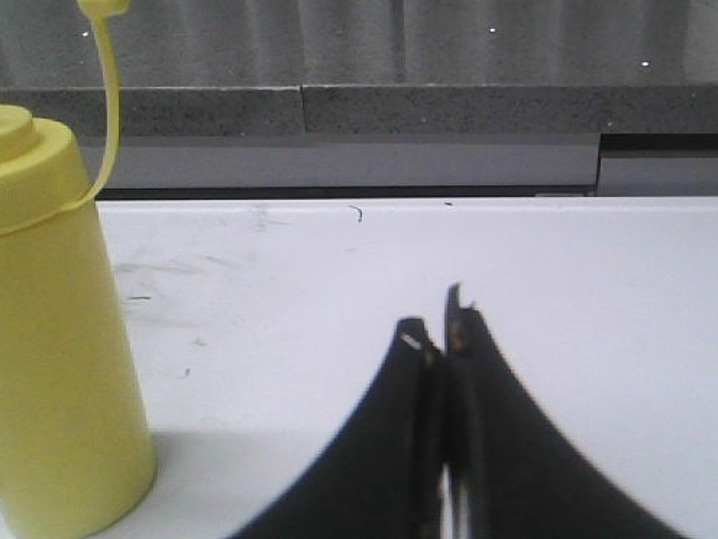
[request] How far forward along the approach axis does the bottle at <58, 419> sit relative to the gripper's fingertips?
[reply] Roughly 12.1 cm ahead of the tips.
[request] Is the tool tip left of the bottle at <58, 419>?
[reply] nope
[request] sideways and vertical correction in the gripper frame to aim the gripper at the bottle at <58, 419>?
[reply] You'd move 14.2 cm to the left and 10.9 cm down.
